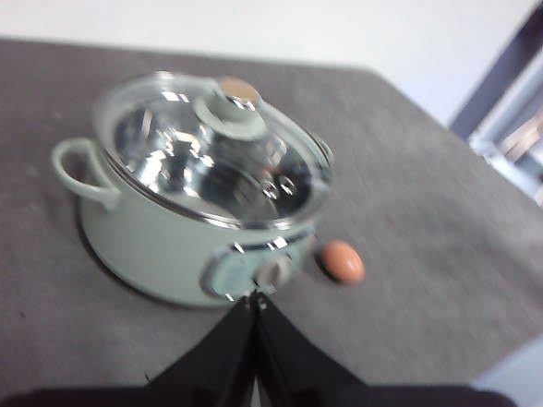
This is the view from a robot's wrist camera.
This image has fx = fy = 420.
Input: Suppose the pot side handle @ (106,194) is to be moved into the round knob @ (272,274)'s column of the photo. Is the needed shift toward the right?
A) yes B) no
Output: A) yes
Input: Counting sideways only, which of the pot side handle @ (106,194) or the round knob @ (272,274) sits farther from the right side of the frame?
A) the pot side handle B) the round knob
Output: A) the pot side handle
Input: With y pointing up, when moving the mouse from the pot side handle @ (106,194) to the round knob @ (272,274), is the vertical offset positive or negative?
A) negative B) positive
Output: A) negative
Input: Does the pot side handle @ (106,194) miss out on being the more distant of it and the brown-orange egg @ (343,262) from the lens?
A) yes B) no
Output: A) yes
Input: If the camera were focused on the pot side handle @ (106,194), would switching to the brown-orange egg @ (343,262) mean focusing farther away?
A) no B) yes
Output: B) yes
